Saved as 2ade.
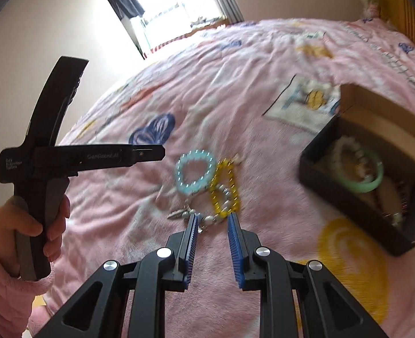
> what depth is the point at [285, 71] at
Seen from the camera, the point at [285, 71] lies at a depth of 0.326 metres.
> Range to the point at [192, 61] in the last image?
The estimated depth of the point at [192, 61] in the last image from the camera is 0.595 metres.
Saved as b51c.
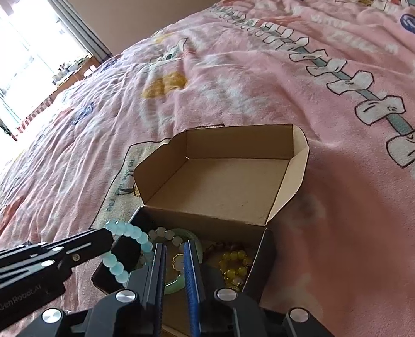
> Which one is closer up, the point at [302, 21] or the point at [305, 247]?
Of the two, the point at [302, 21] and the point at [305, 247], the one nearest the camera is the point at [305, 247].
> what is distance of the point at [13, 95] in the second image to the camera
The camera sees the point at [13, 95] in the second image at a depth of 2.268 metres.
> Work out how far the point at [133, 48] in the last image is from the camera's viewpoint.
The point at [133, 48] in the last image appears at a camera distance of 1.093 metres.
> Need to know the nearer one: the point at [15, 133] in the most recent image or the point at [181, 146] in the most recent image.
Of the point at [15, 133] in the most recent image and the point at [181, 146] in the most recent image, nearest the camera position is the point at [181, 146] in the most recent image.
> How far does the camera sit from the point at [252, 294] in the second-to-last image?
From the lens, the point at [252, 294] in the second-to-last image is about 0.126 metres away.
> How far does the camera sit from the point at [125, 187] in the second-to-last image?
The camera is separated from the point at [125, 187] in the second-to-last image by 0.278 metres.
